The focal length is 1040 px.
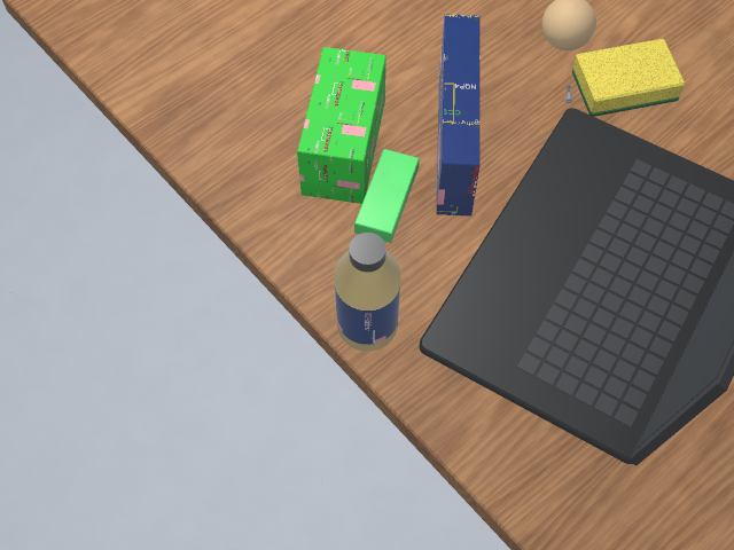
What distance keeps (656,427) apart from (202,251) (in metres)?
1.054

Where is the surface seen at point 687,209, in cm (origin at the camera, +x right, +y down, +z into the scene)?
(31.2, -6.4, 101.4)

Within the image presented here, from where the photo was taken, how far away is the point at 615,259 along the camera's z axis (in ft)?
3.238

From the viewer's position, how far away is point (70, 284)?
1.725m

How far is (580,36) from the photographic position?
1.087 meters

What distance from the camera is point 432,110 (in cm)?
108.7

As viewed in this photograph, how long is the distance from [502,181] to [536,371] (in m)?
0.213

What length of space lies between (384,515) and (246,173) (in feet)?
2.256

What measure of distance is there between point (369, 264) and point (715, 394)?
0.920 feet

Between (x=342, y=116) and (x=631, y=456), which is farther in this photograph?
(x=342, y=116)

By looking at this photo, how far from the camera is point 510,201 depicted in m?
1.019

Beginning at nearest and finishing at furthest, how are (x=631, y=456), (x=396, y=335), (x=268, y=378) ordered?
(x=631, y=456)
(x=396, y=335)
(x=268, y=378)

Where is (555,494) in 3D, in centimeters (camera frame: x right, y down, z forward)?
(16.1, 18.8, 89.2)

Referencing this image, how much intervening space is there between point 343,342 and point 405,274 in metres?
0.092

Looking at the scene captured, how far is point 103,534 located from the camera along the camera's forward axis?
5.009 ft

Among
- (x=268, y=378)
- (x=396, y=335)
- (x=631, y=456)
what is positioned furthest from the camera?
(x=268, y=378)

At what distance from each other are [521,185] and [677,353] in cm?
22.2

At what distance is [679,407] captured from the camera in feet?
2.633

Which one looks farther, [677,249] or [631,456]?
[677,249]

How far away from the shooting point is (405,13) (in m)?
1.151

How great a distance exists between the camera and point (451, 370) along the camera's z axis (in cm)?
94.6

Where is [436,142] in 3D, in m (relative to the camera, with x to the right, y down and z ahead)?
(0.071, -0.136, 1.067)
